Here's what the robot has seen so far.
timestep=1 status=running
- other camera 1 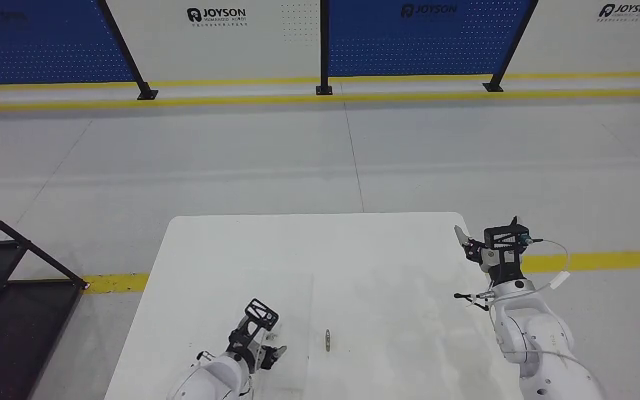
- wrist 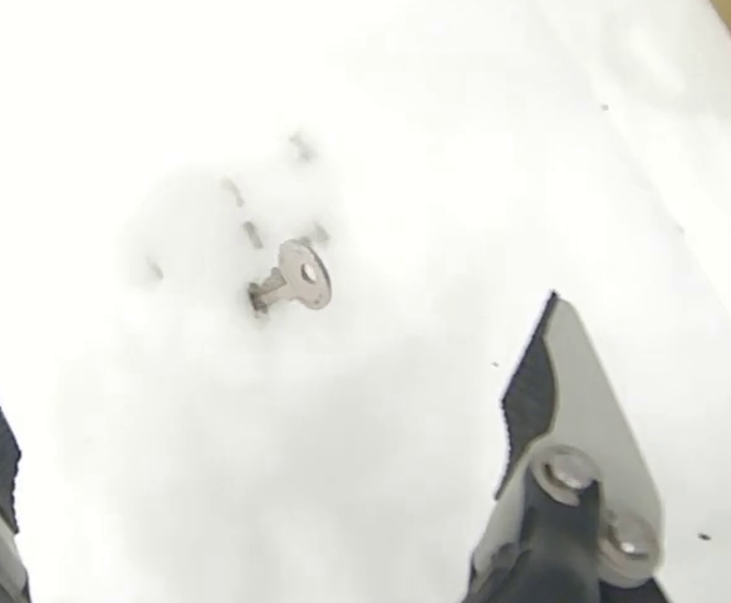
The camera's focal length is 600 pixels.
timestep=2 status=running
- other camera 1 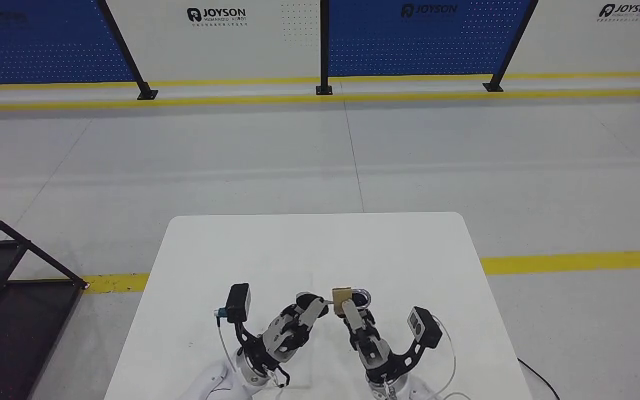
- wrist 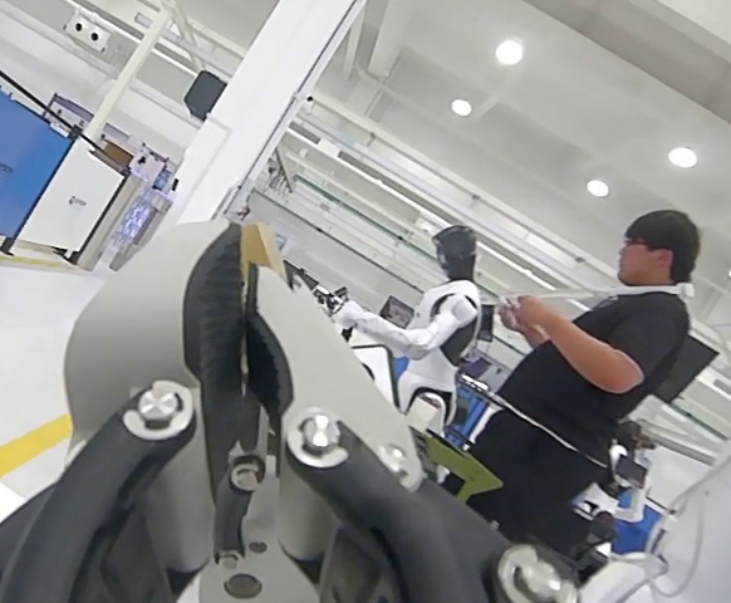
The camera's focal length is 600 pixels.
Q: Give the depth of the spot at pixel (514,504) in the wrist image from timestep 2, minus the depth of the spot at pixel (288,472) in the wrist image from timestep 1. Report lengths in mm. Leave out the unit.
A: 1901
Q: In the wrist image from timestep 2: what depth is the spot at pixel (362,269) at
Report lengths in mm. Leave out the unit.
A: 6735
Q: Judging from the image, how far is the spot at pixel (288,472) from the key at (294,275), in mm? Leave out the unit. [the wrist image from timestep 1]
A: 59
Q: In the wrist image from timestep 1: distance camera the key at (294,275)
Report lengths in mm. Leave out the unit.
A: 171
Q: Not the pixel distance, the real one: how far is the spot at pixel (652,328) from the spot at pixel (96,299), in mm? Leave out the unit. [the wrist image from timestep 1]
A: 164
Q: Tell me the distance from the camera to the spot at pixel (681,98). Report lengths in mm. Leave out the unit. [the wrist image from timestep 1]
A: 181
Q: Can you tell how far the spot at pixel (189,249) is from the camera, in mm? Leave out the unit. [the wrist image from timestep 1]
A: 176
